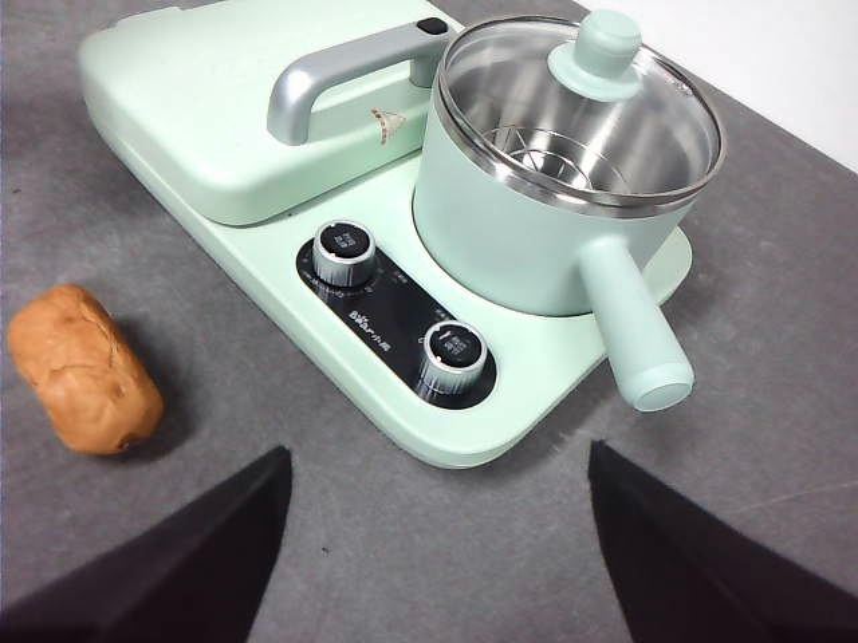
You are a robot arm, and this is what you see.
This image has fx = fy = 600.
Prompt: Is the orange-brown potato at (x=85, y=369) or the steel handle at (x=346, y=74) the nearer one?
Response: The orange-brown potato.

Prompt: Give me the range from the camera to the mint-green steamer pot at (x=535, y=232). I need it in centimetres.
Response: 29.8 centimetres.

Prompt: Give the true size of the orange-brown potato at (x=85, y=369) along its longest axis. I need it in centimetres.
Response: 9.1 centimetres.

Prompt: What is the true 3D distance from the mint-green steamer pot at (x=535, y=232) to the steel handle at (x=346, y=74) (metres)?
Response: 0.142 metres.

